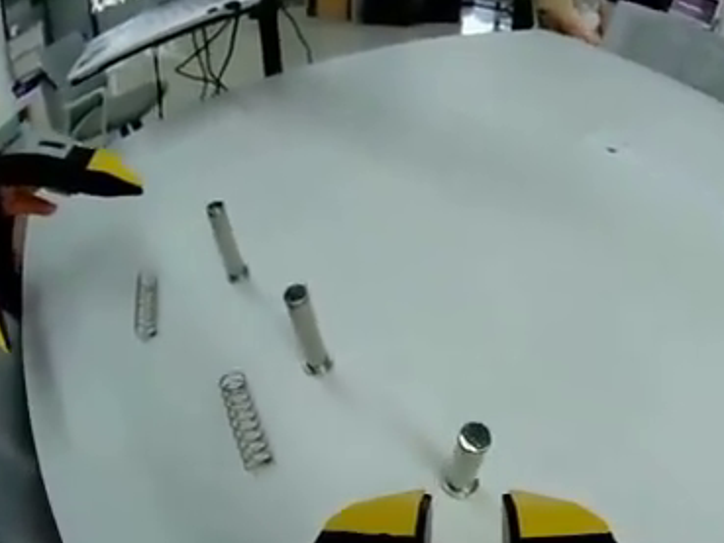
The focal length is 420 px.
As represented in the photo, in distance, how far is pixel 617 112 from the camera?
0.484 m

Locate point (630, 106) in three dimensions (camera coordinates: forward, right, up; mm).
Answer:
(509, 393, 270)

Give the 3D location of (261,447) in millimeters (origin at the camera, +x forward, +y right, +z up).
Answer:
(189, -53, -84)

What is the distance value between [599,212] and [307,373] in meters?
0.266

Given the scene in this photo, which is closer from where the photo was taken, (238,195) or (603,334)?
(603,334)

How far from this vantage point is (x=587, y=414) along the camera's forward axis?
0.598 ft

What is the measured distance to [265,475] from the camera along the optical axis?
7.05 inches

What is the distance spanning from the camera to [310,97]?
0.527 meters

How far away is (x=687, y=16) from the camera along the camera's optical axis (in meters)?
2.015

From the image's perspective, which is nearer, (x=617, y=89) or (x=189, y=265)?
(x=189, y=265)

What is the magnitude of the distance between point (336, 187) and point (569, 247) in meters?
0.195

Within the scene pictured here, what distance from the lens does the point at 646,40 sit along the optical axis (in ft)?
2.409

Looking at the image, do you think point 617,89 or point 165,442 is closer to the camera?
point 165,442

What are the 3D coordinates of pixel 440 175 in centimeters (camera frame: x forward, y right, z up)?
(35.4, 6.6, 8.5)

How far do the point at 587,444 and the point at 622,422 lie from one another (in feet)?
0.085

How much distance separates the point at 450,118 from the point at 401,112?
58 millimetres

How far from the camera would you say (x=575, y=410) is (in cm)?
18.5

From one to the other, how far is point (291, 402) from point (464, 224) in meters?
0.179

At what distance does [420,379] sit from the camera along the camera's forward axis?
0.689 ft

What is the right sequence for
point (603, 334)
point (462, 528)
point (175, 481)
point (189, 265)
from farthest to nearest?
point (189, 265)
point (603, 334)
point (175, 481)
point (462, 528)

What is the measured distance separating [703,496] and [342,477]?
18.6cm

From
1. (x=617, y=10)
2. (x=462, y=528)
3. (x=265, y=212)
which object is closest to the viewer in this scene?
(x=462, y=528)

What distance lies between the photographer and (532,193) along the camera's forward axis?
0.329 metres
